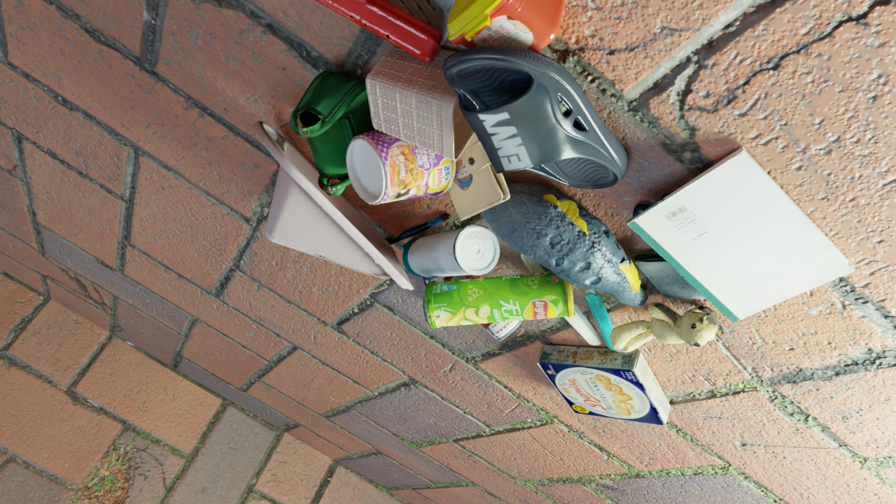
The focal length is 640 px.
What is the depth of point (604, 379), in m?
1.11
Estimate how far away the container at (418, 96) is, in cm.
71.8
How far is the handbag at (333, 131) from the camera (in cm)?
80.3
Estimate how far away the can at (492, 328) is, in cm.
101.5
